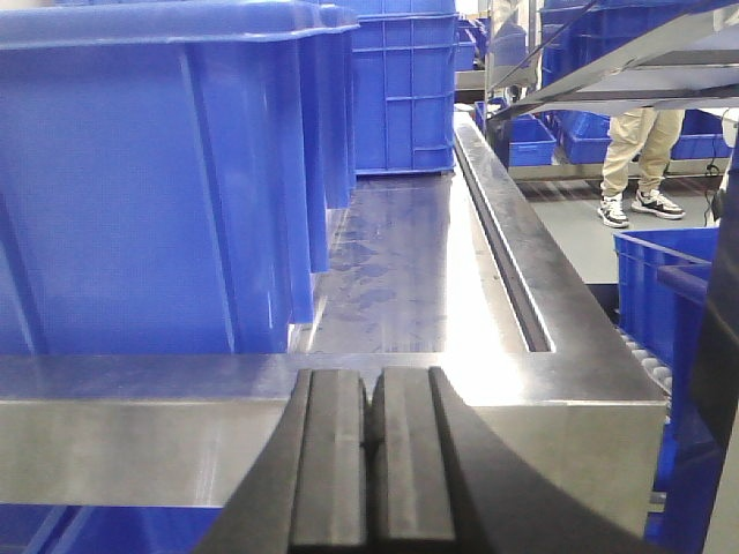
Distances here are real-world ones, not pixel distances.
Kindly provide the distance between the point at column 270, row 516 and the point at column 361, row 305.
11.1 inches
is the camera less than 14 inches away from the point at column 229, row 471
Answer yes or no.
Yes
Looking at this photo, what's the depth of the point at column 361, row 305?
I'd estimate 14.0 inches.
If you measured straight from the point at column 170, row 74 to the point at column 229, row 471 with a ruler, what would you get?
I get 6.6 inches.
